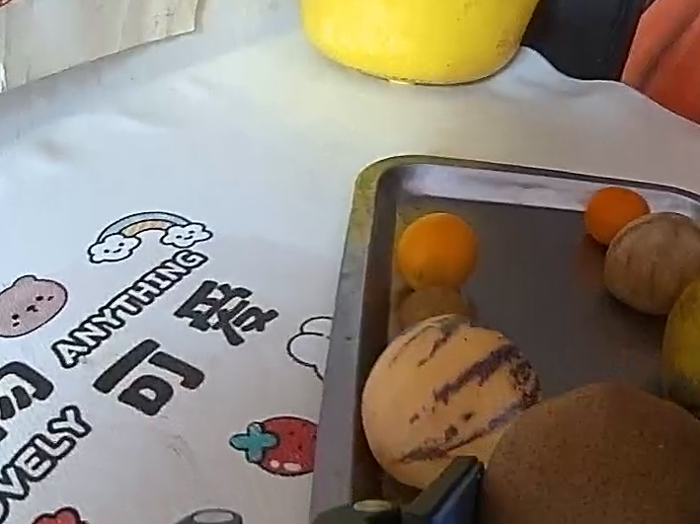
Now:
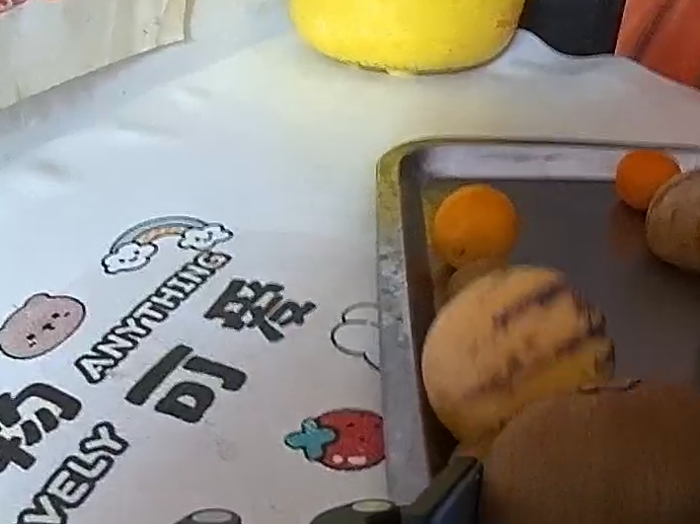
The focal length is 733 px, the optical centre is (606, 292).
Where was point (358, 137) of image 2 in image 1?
[349, 146]
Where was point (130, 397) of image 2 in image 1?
[97, 384]
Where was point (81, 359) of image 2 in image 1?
[58, 343]
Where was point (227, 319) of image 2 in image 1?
[195, 319]
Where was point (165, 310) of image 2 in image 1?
[139, 304]
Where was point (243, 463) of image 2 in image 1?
[191, 457]
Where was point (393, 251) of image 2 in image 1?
[356, 269]
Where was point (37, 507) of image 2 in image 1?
[3, 477]
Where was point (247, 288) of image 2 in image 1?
[217, 290]
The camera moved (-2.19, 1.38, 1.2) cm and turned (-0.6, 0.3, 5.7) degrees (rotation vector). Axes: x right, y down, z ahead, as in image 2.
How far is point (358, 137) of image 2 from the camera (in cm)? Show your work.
In image 1: (349, 146)
Lens distortion: too large to triangulate
Estimated depth ≈ 38.2 cm
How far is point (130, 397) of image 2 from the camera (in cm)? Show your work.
In image 1: (97, 384)
Lens distortion: too large to triangulate
Estimated depth ≈ 18.9 cm
